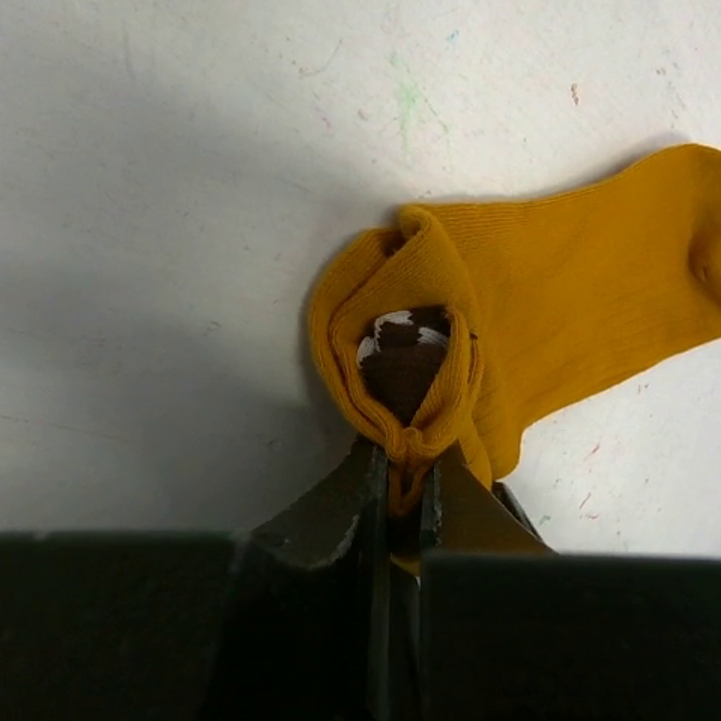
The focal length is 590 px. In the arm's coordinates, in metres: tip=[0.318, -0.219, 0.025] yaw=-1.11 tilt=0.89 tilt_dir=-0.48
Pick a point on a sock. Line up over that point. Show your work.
Sock: at (567, 292)
Where the gripper would land: (376, 413)
Gap right in the image ≈ 0.072 m
Gap up in the image ≈ 0.022 m
Image right, in the arm's axes = (cos(yaw), sin(yaw)) = (cos(-1.11), sin(-1.11)) = (0.445, -0.896)
Image up, in the arm's axes = (-sin(yaw), cos(yaw)) = (0.896, 0.445)
Move = gap right × image right + gap up × image up = 0.072 × (0.445, -0.896) + 0.022 × (0.896, 0.445) = (0.052, -0.055) m
New position = tip + move = (0.318, -0.219) + (0.052, -0.055) = (0.370, -0.274) m
Length of the move = √(0.052² + (-0.055)²) = 0.076 m
Lined up already (within 0.02 m)? 0.076 ≥ 0.02, so no
